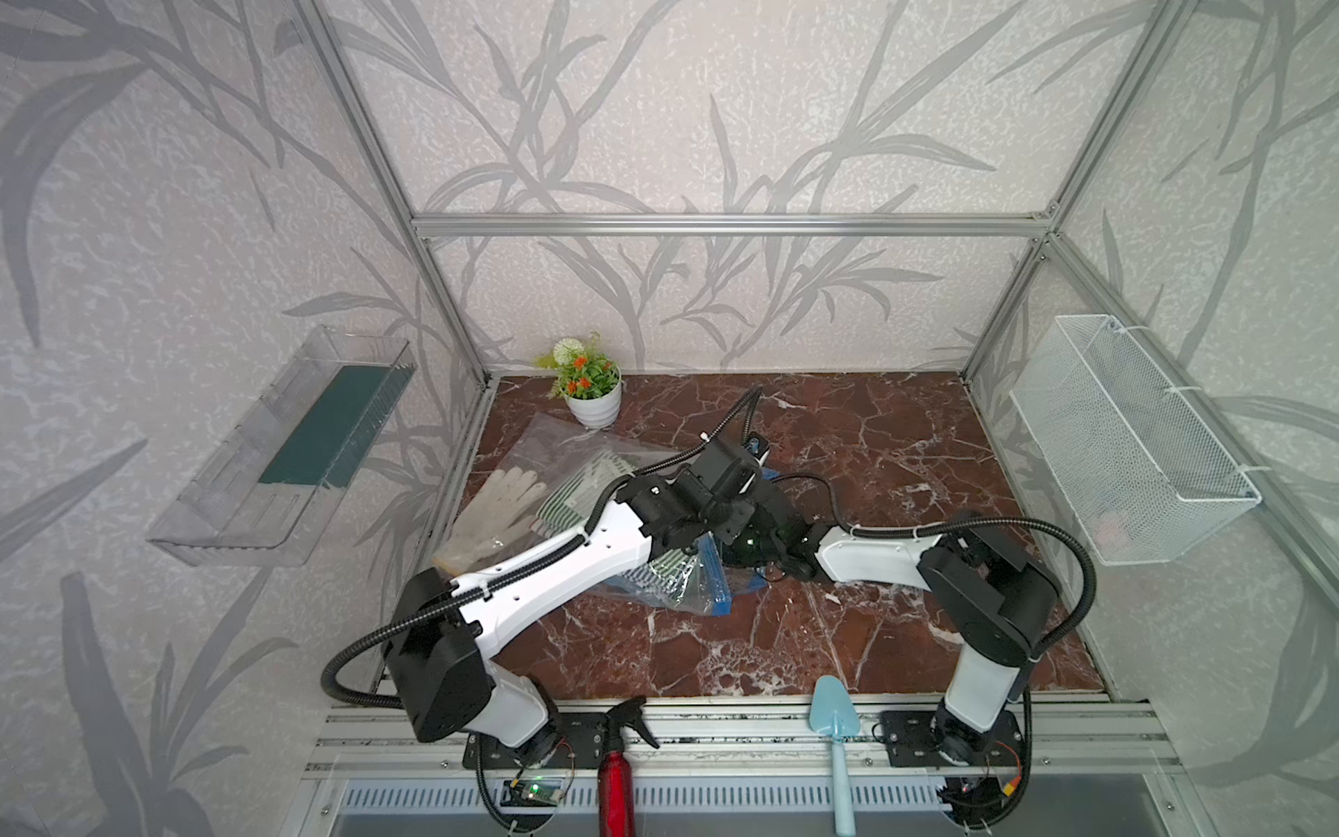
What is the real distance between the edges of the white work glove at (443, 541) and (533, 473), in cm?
20.4
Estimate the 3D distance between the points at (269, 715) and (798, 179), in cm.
113.6
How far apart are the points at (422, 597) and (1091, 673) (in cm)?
97.0
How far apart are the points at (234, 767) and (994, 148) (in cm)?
141.5
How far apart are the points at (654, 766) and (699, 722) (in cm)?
8.4
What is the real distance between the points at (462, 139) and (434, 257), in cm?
24.7
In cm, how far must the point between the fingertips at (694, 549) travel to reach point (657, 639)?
15.7
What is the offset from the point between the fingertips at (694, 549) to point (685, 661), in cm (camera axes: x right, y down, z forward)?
-1.2, 16.6, -6.2
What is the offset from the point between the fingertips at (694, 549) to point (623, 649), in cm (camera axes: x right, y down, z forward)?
-11.5, 15.0, -5.0
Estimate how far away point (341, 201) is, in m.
0.808
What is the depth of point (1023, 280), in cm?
103.8
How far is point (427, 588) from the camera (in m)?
0.433
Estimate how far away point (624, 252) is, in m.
1.031
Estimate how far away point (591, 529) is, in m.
0.504
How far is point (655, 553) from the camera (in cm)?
54.4
